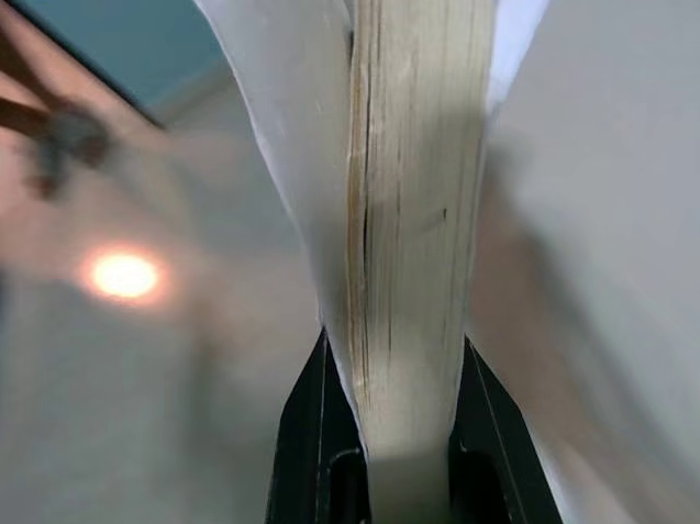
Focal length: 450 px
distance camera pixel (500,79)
5.9 cm.
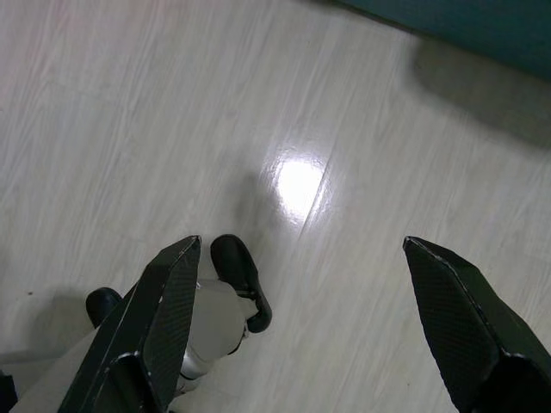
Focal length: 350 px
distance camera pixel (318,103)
65.0 cm.
